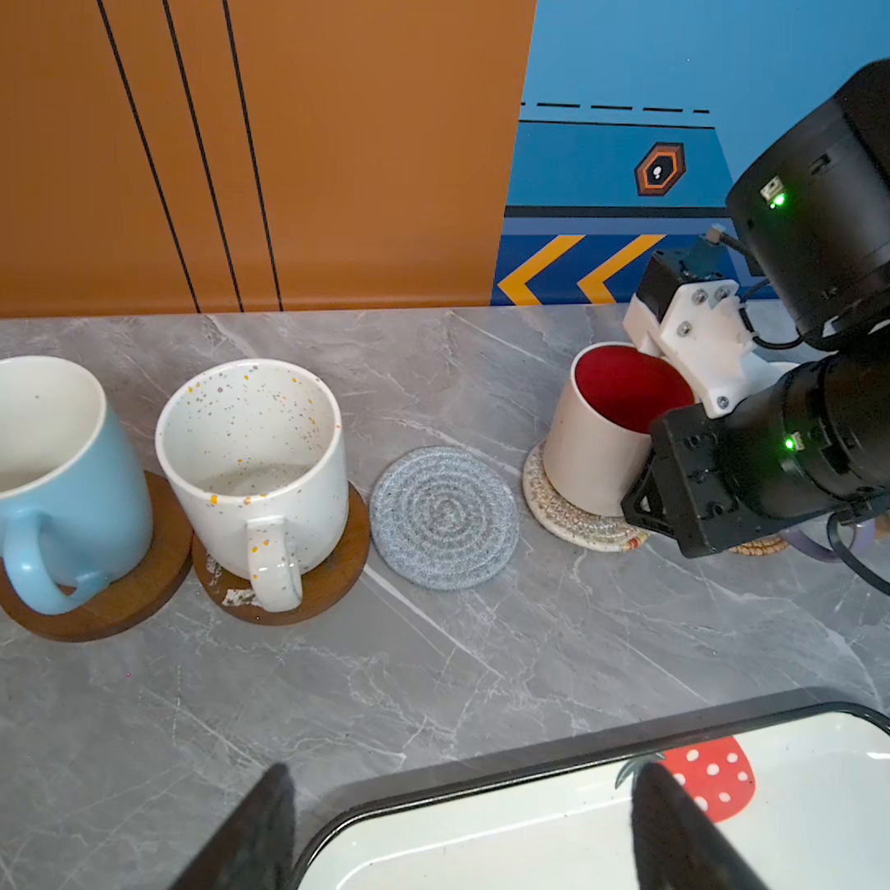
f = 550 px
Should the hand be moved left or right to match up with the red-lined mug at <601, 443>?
right
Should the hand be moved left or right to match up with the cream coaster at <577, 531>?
right
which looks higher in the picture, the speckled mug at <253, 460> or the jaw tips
the speckled mug at <253, 460>
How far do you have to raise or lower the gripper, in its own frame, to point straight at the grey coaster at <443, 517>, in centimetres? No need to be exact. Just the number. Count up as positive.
-10
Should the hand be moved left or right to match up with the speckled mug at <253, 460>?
left
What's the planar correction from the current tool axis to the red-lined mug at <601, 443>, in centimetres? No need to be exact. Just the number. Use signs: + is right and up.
8, -4
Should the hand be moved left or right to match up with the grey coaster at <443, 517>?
left
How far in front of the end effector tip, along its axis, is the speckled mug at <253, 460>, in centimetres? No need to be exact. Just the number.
26
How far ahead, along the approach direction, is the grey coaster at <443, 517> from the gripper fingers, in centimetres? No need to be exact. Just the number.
27
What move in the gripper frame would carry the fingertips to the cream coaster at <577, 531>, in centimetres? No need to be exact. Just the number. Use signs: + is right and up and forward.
8, -11, 26
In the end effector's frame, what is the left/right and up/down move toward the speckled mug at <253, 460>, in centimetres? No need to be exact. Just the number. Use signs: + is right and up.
-13, -6
